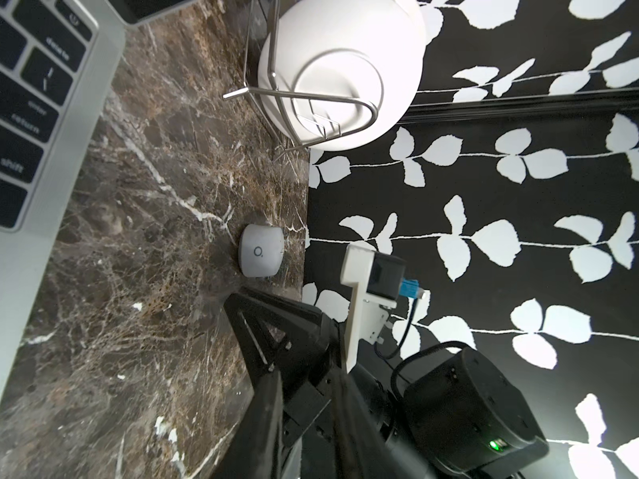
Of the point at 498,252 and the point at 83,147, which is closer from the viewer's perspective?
the point at 83,147

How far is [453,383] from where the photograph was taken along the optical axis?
169 millimetres

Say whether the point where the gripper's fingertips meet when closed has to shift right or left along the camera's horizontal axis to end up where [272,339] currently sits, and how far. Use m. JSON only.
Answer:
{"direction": "left", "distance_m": 0.031}

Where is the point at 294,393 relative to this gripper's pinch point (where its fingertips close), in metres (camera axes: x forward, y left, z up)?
(0.081, 0.012, -0.046)

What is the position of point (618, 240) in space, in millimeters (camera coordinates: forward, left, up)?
(632, -661, 0)

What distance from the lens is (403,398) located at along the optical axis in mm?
197

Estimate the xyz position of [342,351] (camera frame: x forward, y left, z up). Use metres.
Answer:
(0.199, -0.016, -0.076)

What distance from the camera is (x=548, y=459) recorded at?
0.589 m

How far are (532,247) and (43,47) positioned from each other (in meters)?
0.833

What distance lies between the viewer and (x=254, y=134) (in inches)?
13.87

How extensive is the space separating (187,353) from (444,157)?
730mm

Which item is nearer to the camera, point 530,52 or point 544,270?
point 530,52

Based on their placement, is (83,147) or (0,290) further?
(83,147)

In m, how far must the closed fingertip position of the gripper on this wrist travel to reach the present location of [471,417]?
0.118

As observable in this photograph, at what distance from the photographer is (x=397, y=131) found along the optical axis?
30.01 inches

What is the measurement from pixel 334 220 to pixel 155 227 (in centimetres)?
58.4

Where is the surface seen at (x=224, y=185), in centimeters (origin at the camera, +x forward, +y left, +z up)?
(27.9, 10.2, 5.4)

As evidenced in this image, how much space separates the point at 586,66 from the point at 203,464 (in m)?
0.932

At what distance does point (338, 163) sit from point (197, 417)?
2.176ft

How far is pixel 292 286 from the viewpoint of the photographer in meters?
0.559

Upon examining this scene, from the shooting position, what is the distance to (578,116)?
2.261ft

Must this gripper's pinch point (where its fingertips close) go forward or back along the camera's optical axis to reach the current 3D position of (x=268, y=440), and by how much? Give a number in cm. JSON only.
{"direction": "back", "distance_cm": 2.4}

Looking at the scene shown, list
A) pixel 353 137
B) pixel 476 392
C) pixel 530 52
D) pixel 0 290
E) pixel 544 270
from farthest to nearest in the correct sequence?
1. pixel 544 270
2. pixel 530 52
3. pixel 353 137
4. pixel 476 392
5. pixel 0 290

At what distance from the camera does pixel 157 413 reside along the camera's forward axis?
0.197 meters

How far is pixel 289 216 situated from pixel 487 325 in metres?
0.515

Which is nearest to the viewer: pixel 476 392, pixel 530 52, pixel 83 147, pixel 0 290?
pixel 0 290

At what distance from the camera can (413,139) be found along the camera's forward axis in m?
0.750
